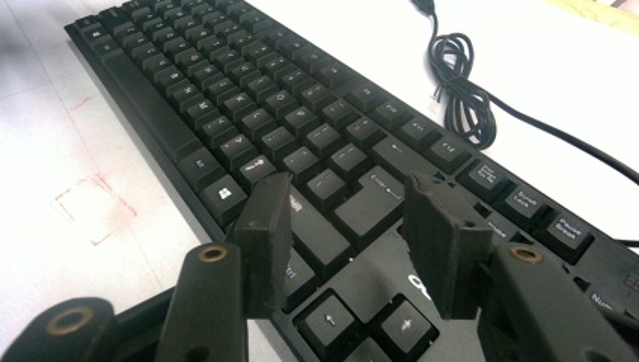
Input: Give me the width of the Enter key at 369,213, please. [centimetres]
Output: 2.0 centimetres
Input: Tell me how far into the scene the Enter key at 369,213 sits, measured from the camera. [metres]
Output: 0.141 metres
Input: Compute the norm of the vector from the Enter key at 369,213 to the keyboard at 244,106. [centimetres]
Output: 9.4 centimetres
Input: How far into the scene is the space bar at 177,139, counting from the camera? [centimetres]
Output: 17.2 centimetres
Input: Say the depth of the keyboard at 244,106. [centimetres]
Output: 18.4 centimetres
